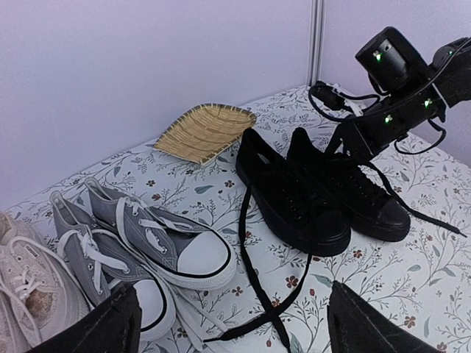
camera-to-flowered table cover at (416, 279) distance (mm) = 263
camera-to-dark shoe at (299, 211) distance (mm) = 318
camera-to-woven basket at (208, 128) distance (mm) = 561
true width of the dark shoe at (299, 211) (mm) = 86
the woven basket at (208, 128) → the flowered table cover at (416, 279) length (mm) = 497
